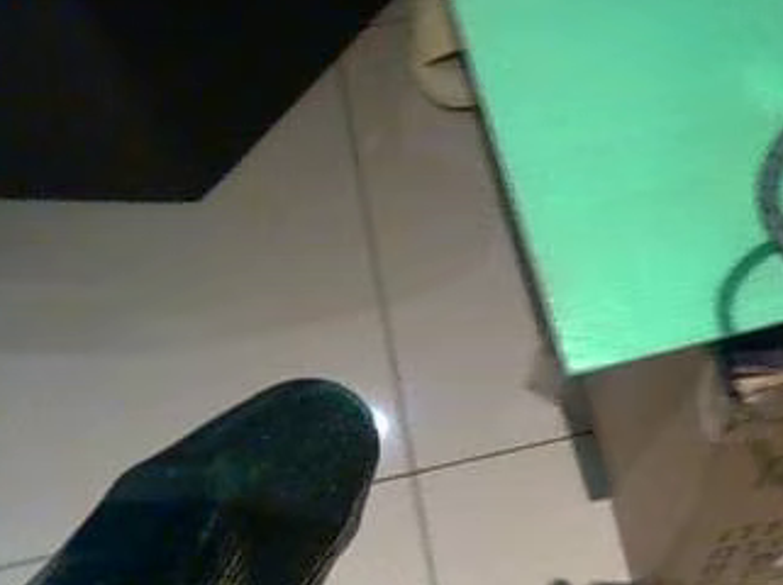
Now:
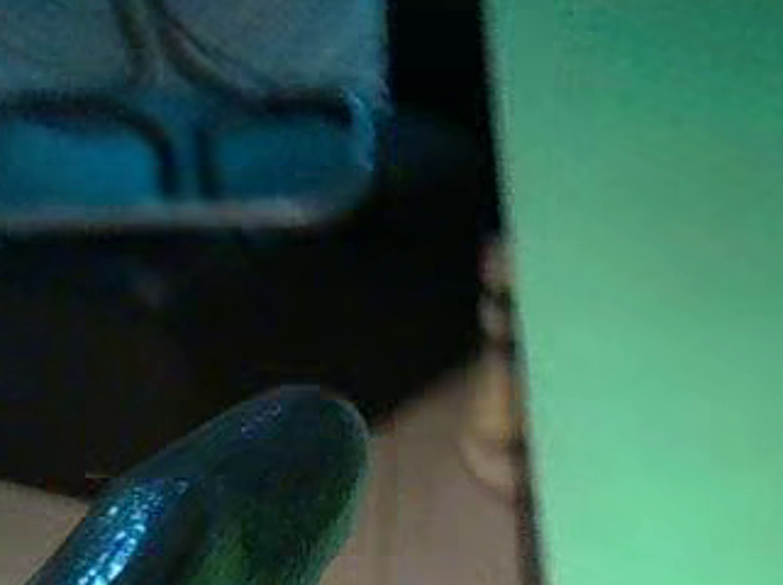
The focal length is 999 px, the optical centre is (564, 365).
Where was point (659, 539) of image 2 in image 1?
[583, 74]
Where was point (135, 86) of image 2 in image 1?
out of view
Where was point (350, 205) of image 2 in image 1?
out of view
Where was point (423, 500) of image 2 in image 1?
[386, 131]
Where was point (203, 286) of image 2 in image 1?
out of view
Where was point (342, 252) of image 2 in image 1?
out of view
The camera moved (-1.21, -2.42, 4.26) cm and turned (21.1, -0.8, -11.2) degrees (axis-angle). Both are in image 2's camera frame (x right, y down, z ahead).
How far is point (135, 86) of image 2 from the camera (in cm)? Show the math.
In image 1: out of view, so can't triangulate
Estimated depth ≈ 86.7 cm
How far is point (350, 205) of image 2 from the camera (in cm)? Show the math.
In image 1: out of view, so can't triangulate
Estimated depth ≈ 82.5 cm
